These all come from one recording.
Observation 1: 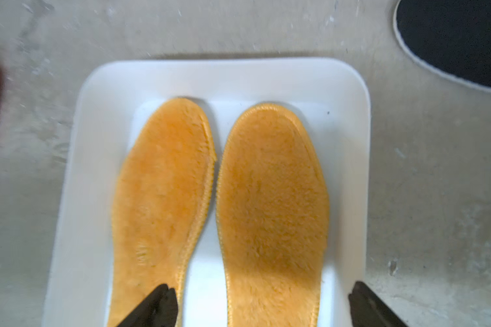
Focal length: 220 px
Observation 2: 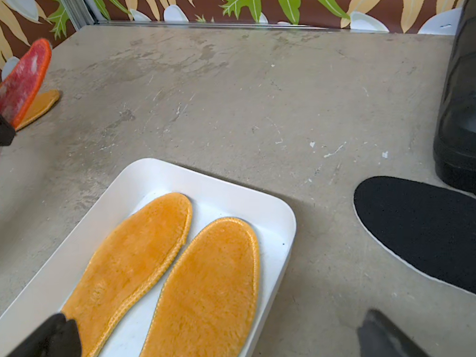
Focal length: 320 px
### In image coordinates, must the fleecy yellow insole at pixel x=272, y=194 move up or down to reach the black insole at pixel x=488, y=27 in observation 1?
up

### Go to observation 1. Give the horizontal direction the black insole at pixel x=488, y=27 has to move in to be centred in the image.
left

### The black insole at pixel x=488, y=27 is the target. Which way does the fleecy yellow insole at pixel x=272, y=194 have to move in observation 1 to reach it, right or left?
right

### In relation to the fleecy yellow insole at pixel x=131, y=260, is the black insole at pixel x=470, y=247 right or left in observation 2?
right

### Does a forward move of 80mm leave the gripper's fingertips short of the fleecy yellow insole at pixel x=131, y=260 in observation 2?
yes

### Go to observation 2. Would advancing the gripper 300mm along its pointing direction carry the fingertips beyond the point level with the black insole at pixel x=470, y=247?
yes

